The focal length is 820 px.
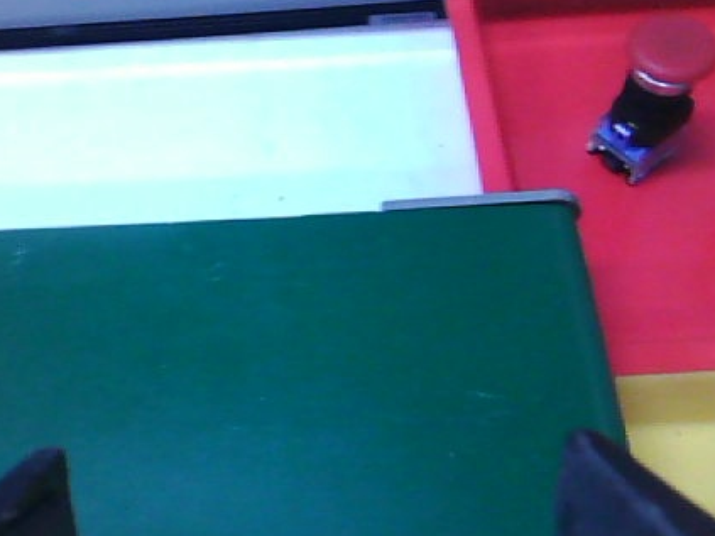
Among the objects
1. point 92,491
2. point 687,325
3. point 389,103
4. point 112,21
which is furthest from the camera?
point 112,21

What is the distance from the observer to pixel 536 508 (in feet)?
0.904

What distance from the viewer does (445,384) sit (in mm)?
298

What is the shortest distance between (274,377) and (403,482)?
0.060m

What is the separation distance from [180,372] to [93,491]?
0.166 ft

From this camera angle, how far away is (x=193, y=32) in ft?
1.576

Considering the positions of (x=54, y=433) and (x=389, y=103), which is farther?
(x=389, y=103)

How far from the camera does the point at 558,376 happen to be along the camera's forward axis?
0.982ft

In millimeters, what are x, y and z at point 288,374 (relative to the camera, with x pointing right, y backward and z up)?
(-25, -302, -39)

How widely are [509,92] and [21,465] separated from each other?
38.6 cm

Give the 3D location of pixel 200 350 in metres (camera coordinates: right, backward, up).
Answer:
(-0.059, -0.307, -0.031)

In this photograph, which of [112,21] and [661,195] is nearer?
[661,195]

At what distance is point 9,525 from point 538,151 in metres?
0.373

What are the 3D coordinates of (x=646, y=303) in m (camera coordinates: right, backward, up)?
(0.131, -0.383, -0.016)

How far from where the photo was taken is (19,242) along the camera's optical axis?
33.2cm

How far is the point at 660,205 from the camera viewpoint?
40.9cm

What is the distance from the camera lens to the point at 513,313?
312mm

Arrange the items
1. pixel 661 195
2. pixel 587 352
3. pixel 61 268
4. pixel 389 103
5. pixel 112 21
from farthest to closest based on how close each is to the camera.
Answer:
pixel 112 21 → pixel 389 103 → pixel 661 195 → pixel 61 268 → pixel 587 352

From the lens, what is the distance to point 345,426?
29.2 centimetres

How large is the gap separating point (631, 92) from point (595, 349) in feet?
0.450

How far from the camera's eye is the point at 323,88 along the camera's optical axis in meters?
0.455

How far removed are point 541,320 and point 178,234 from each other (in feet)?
0.480
